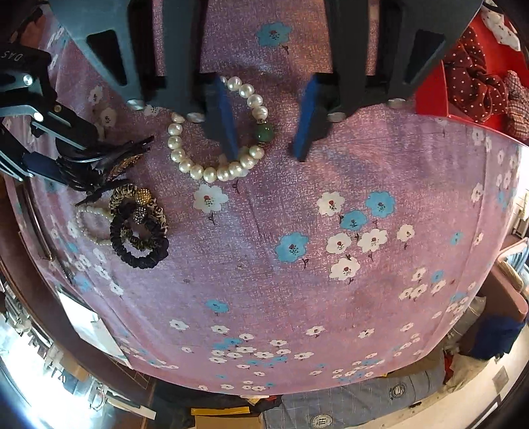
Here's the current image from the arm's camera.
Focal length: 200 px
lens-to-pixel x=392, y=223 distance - 14cm
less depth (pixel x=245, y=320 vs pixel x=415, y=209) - pixel x=415, y=209
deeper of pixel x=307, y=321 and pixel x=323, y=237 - pixel x=307, y=321
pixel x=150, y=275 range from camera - 17cm
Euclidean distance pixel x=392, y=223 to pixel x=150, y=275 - 23cm
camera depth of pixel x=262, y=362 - 24cm
